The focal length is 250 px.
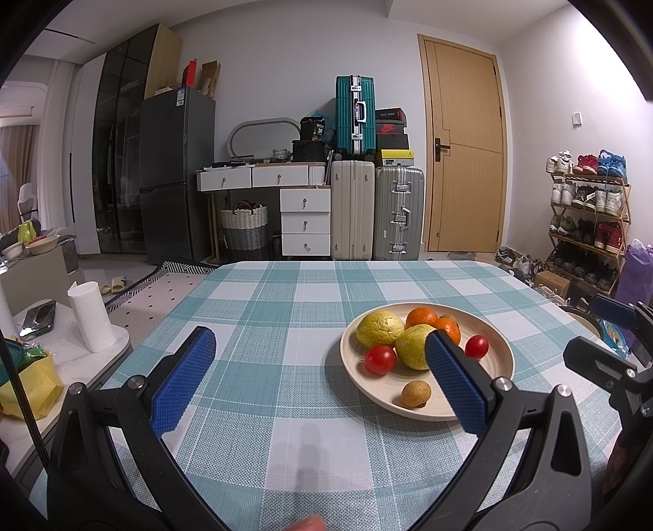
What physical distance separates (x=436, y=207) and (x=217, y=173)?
2400 millimetres

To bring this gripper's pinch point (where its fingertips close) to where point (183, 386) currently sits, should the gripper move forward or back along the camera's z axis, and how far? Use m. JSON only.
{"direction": "back", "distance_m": 0.061}

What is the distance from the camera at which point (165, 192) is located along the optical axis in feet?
6.01

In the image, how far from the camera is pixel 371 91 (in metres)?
1.73

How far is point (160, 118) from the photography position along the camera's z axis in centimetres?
160.9

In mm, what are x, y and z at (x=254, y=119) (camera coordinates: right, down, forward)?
(-668, -1381, 2217)

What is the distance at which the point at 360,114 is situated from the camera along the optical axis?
1771 mm

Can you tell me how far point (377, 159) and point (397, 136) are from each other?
12.03 inches

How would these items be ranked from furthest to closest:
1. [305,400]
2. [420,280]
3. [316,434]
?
1. [420,280]
2. [305,400]
3. [316,434]

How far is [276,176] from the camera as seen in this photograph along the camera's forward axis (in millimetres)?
1832

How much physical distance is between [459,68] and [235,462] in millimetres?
3769

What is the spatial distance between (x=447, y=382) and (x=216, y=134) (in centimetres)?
278.8

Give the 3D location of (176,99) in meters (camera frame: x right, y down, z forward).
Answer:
(-1.200, -1.301, 1.539)

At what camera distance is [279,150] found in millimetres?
2097

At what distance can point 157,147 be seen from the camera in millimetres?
1704

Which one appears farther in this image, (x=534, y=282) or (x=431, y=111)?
(x=431, y=111)

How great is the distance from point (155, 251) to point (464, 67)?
422.5cm

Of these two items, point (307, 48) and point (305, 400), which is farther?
point (307, 48)

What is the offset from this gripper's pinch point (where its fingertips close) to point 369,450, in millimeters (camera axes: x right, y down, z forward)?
(42, 134, 36)

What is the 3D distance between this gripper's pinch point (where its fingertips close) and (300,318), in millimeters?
272

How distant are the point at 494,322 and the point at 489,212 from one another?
309.3 cm

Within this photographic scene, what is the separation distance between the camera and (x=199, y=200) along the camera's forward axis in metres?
2.02

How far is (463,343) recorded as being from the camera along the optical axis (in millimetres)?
294

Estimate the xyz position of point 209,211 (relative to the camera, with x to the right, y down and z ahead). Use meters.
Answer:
(-1.031, -0.413, 2.146)

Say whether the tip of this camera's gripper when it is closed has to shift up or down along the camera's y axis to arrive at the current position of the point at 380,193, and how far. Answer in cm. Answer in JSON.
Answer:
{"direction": "up", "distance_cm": 53.1}

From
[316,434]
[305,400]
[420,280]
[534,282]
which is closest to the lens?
[316,434]

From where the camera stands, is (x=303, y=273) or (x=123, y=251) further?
(x=123, y=251)
